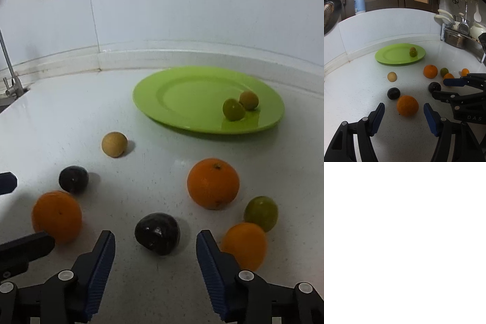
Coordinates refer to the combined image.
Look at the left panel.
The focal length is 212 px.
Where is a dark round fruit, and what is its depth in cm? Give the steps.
Location: (158, 233)
Edges: (139, 220), (178, 243)
Apparent size = √((178 - 139)² + (243 - 220)²) = 45 px
True size ≈ 2.9 cm
Depth = focal length × true size / apparent size = 212 × 2.9 / 45 = 13.7 cm
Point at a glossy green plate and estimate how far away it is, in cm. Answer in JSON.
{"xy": [187, 93], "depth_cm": 29.5}
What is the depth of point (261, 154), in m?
0.20
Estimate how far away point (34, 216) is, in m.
0.13
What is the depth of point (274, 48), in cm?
30.8
